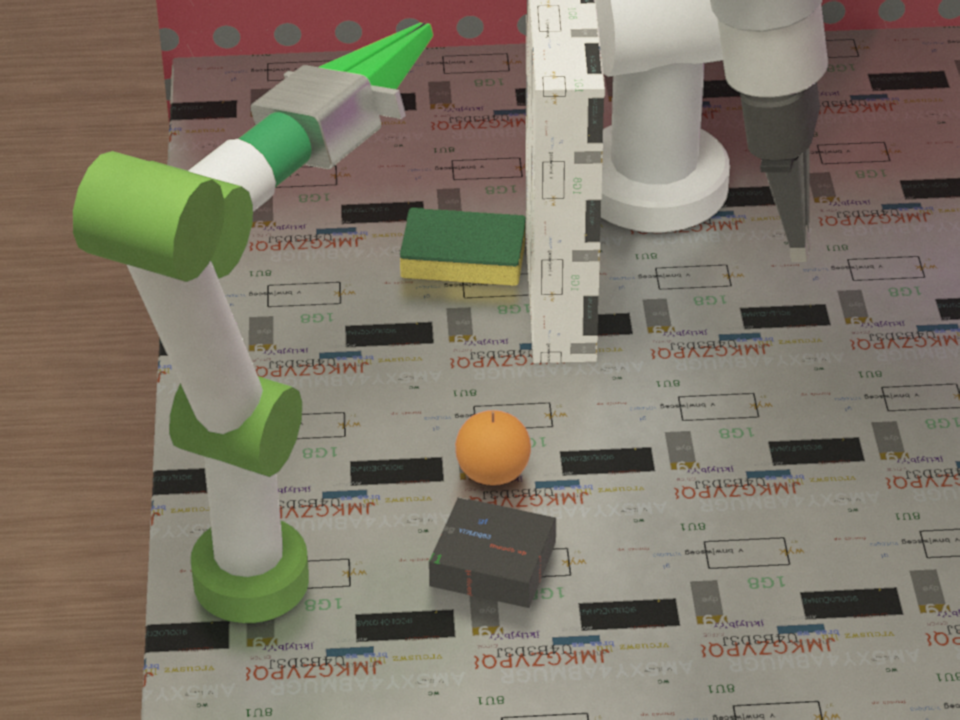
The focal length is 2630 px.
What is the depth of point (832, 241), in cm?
235.2
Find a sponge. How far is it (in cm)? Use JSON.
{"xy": [463, 246], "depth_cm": 230.6}
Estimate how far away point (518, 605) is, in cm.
201.5
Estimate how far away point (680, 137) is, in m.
2.332
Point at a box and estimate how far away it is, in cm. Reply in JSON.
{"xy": [563, 177], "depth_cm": 210.1}
